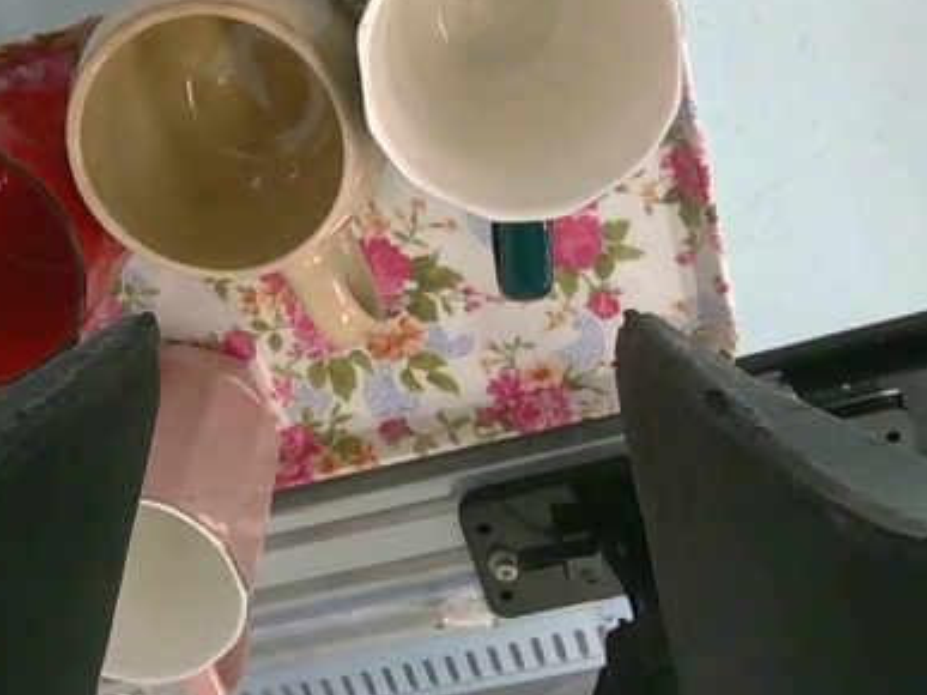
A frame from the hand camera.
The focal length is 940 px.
Prompt: In a left-to-right scan of the image, is the pink mug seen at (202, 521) met after or before the midpoint?
Response: before

Prompt: If a hook dragged the pink mug horizontally until it reached the nearer side edge of the picture, would it move right or left?
Response: left

